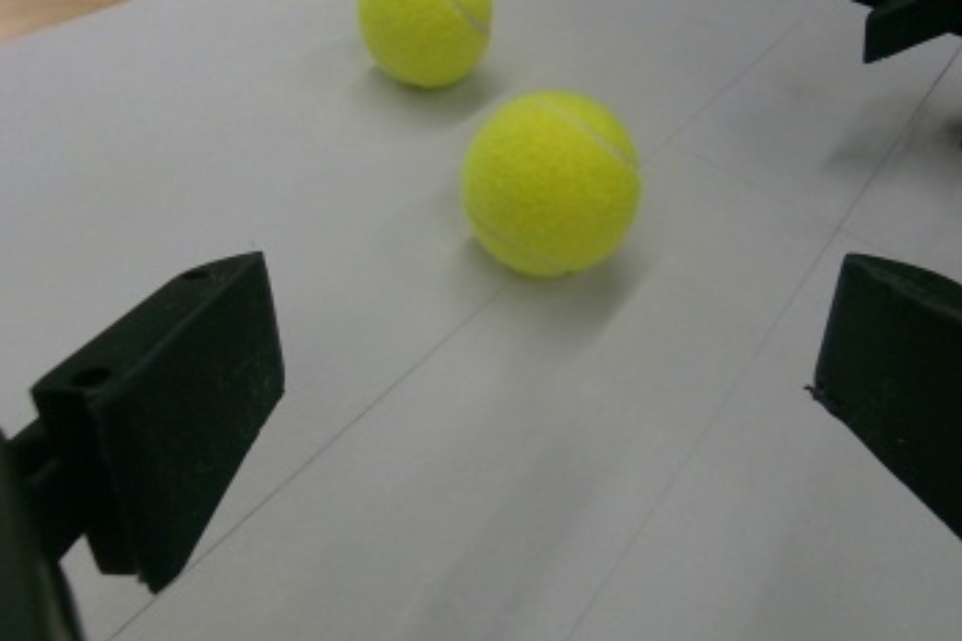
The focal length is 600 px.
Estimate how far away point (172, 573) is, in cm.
7.0
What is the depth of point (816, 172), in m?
0.30
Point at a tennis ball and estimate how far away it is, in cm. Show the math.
Location: (548, 167)
Edge pixels: (551, 92), (551, 274)
Size in pixels = 274 − 92 = 182 px
Real size ≈ 6.2 cm
Distance = focal length × real size ÷ size in pixels = 600 × 6.2 ÷ 182 = 20.4 cm
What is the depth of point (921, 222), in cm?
28.7
